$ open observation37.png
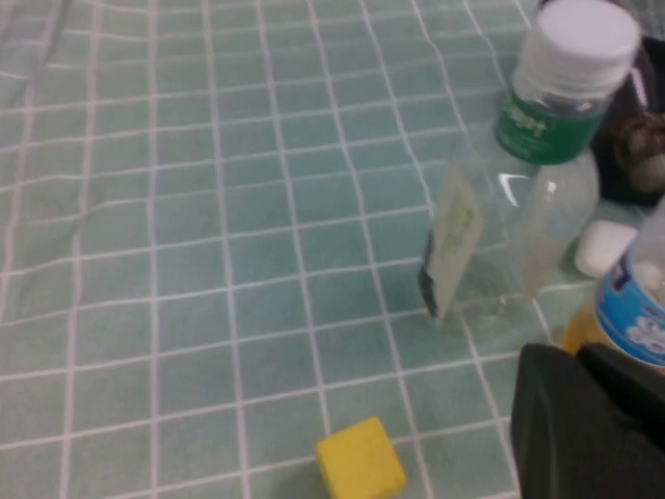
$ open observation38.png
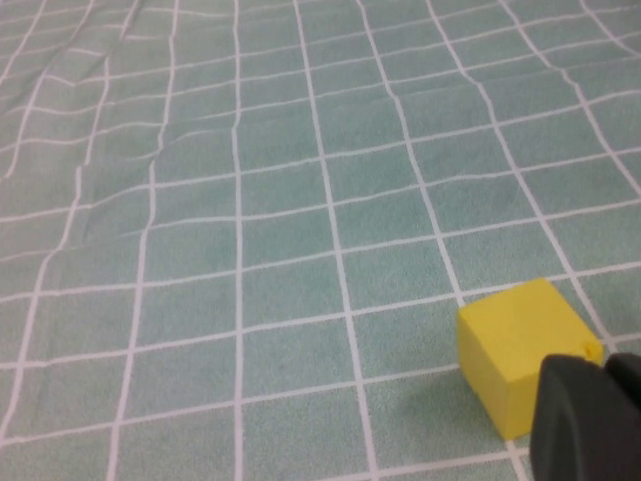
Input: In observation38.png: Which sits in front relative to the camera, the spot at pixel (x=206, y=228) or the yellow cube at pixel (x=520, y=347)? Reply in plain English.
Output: I'd say the yellow cube at pixel (x=520, y=347).
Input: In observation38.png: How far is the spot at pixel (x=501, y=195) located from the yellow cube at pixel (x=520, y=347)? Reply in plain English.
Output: Somewhere around 0.133 m.
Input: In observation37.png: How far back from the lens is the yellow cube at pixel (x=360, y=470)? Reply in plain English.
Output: Somewhere near 0.305 m.
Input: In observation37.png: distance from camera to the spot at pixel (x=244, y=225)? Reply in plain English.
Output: Roughly 0.432 m.
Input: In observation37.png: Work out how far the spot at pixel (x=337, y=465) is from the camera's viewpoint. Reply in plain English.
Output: Somewhere near 0.306 m.
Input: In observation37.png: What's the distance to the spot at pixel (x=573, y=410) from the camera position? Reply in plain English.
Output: 0.085 m, roughly.
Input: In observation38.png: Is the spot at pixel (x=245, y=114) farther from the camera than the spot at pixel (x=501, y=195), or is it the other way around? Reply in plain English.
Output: The spot at pixel (x=245, y=114) is further.
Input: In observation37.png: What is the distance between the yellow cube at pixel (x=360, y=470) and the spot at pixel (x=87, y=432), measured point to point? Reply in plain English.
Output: About 0.157 m, straight-line.
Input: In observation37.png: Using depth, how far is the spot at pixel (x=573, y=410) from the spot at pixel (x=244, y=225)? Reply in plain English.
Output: Best guess: 0.361 m.
